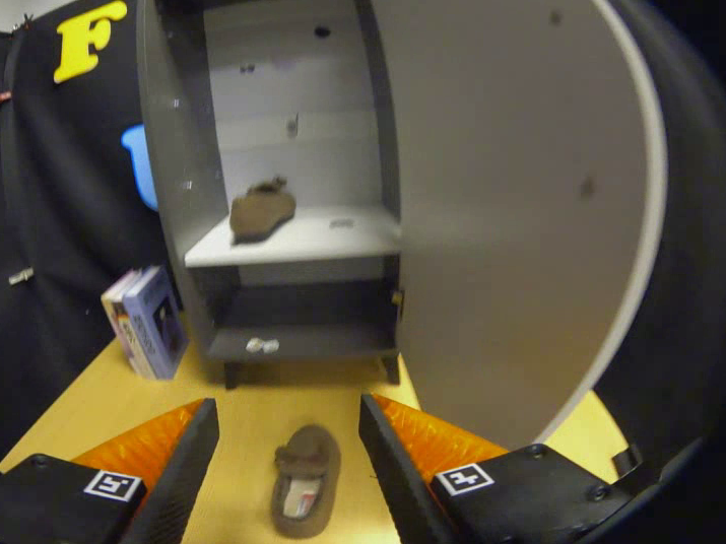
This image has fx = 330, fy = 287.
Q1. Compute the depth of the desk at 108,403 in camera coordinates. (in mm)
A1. Depth: 488 millimeters.

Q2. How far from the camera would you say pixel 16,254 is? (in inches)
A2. It's roughly 22.4 inches from the lens.

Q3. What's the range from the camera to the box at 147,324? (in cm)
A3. Estimated at 51.6 centimeters.

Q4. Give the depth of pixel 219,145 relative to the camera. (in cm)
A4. I'd say 62.5 centimeters.

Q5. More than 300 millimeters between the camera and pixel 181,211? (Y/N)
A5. Y

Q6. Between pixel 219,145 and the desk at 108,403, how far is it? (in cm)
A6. Around 69.2 centimeters, point to point.

